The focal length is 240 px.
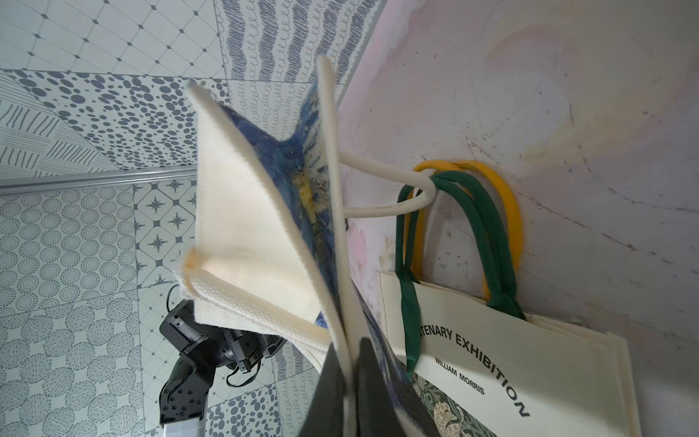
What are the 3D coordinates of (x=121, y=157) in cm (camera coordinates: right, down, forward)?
(-63.2, -14.8, 68.5)

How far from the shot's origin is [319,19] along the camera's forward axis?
1.453 feet

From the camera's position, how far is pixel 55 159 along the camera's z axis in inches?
24.74

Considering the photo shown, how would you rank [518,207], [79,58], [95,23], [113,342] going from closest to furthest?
1. [518,207]
2. [95,23]
3. [79,58]
4. [113,342]

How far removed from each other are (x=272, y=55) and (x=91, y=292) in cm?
77.4

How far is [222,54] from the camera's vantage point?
0.463 m

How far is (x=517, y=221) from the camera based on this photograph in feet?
0.811

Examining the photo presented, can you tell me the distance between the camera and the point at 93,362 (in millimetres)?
648

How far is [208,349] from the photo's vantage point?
0.387 meters

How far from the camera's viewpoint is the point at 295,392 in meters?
0.783

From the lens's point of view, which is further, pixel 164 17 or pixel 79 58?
pixel 79 58

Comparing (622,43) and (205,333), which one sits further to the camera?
(205,333)

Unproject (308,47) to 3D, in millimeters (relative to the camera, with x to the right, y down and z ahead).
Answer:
(-75, -312, 493)

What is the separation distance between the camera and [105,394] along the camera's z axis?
64.1 cm

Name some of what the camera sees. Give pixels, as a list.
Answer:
- canvas bag (242,212)

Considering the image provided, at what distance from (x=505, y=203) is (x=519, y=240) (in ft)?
0.123

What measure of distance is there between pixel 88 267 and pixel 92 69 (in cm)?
53.6

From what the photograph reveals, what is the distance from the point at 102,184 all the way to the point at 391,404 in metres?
1.012
